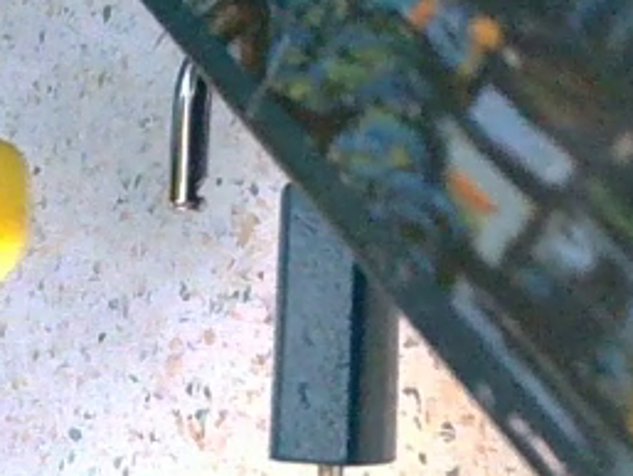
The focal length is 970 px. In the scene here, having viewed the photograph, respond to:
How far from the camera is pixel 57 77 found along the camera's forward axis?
22.8 cm

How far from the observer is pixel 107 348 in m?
0.192

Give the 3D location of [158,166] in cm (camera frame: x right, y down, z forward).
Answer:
(-3.1, -1.4, 19.2)

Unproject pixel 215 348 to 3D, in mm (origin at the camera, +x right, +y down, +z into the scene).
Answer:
(-18, 19, 169)

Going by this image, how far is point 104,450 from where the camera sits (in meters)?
0.186

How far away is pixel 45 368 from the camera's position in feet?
0.678

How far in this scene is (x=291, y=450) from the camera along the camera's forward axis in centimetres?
9.2

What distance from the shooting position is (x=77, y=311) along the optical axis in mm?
202

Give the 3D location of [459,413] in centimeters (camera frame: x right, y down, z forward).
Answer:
(1.9, 2.4, 13.1)

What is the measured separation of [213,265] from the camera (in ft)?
0.572

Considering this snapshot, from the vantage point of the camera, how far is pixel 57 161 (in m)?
0.220

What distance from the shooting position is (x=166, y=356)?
7.02 inches
